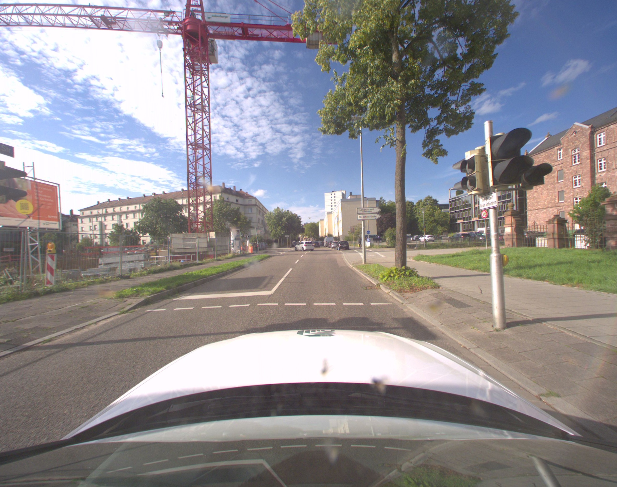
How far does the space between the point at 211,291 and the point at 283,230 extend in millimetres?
55005

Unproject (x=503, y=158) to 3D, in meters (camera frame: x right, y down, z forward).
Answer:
(2.82, -1.22, 3.41)

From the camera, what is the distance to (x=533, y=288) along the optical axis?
5.68m

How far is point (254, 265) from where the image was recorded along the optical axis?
16.8 meters

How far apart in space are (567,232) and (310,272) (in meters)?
17.8

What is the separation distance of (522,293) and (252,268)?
12703 millimetres

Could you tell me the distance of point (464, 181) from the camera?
150 inches

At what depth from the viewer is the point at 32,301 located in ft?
21.1

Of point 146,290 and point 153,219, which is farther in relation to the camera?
point 153,219

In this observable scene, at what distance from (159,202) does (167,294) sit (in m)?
41.1

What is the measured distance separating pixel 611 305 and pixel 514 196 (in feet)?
211

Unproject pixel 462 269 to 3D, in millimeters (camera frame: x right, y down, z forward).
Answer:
(6188, 1095, 9524)

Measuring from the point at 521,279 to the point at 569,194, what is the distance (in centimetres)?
5261

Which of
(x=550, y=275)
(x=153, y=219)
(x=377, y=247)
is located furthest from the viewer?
(x=153, y=219)

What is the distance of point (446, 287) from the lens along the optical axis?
6.42 m

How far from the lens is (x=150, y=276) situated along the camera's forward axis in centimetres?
1163

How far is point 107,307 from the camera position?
6.03 metres

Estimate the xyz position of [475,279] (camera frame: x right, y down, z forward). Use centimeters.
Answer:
(511, 115, 725)

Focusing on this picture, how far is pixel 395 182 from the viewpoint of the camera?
7.66 meters

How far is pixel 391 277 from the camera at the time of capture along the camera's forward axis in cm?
770

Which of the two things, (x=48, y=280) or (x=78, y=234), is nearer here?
(x=78, y=234)

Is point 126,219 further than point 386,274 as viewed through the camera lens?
Yes

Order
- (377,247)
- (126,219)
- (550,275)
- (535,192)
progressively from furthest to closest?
1. (126,219)
2. (535,192)
3. (377,247)
4. (550,275)
